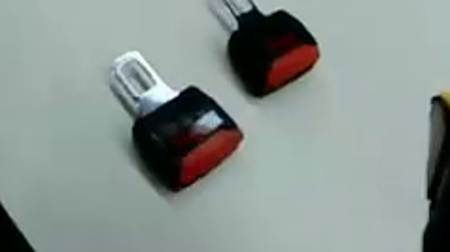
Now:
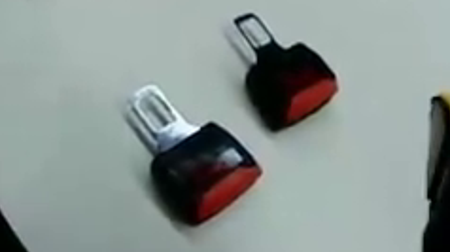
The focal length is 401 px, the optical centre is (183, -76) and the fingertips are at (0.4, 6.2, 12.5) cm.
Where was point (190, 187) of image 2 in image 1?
[171, 150]
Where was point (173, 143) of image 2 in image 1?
[154, 106]
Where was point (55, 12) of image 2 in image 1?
out of view
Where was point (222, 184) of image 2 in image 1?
[203, 148]
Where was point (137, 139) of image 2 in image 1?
[119, 104]
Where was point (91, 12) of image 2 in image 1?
out of view
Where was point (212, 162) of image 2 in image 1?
[193, 125]
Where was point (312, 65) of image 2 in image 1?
[293, 31]
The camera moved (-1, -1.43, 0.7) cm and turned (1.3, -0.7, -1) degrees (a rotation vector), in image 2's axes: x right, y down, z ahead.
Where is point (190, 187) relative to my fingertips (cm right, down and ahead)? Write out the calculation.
Match in image 1: (171, 150)
Lens distortion: too large to triangulate
Depth by eye: about 17.6 cm
Right of the camera: about 0.3 cm
Down from the camera: about 13.6 cm
Offset = (right, down, depth) - fingertips = (0.3, 13.6, 17.6) - (0.4, 6.2, 12.5) = (-0.1, 7.4, 5.1) cm
Would closing now pinch that exact spot? no
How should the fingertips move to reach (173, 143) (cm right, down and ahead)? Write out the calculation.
Match in image 1: (154, 106)
Lens distortion: too large to triangulate
Depth by eye: about 21.2 cm
Right of the camera: about -0.6 cm
Down from the camera: about 12.9 cm
Offset = (right, down, depth) - fingertips = (-0.6, 12.9, 21.2) - (0.4, 6.2, 12.5) = (-1.0, 6.7, 8.7) cm
Would closing now pinch that exact spot? no
